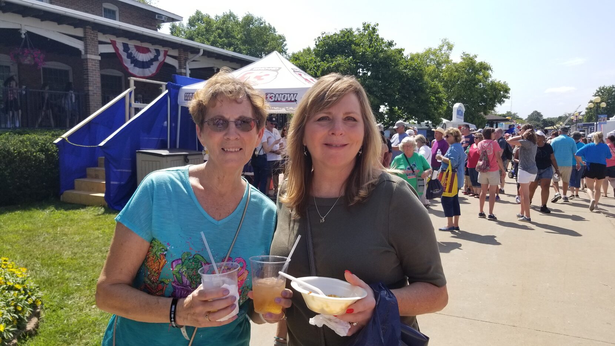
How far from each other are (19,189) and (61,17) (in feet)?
17.6

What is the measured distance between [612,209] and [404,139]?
23.4 ft

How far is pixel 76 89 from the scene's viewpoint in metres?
15.1

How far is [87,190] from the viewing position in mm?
9016

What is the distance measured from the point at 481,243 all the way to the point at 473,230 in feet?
3.10

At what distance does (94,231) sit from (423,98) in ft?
79.3

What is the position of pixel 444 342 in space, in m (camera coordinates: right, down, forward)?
(1.25, 1.55, 3.65)

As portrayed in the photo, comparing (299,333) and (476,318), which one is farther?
(476,318)

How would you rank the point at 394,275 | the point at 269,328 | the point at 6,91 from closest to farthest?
1. the point at 394,275
2. the point at 269,328
3. the point at 6,91

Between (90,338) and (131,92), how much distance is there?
8428 millimetres

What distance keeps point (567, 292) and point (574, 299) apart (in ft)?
0.67

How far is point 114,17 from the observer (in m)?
19.3

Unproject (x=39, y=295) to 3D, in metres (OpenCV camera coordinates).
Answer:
(-2.53, 1.15, 3.77)

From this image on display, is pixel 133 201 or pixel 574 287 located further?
pixel 574 287

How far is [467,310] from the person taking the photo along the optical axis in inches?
169

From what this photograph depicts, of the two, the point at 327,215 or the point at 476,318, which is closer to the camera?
the point at 327,215

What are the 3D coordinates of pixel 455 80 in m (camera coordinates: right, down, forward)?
(16.39, -10.22, 44.25)

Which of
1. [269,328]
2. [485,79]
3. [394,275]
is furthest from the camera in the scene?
[485,79]

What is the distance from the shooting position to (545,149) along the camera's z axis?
30.5 feet

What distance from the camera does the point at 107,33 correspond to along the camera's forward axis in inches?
489

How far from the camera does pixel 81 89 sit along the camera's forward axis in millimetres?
15047

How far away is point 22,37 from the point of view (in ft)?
39.9

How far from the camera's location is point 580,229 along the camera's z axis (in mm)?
7914
